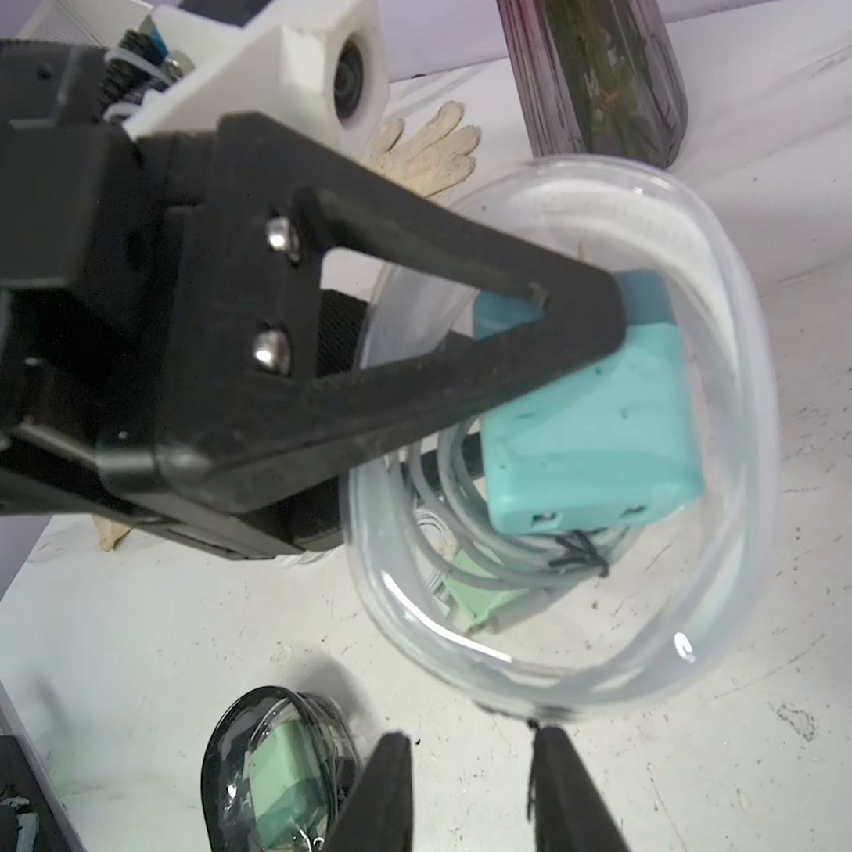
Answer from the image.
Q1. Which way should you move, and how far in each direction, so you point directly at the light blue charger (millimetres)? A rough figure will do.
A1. 22mm to the right, 45mm up

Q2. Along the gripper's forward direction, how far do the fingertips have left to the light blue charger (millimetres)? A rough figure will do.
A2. Approx. 27mm

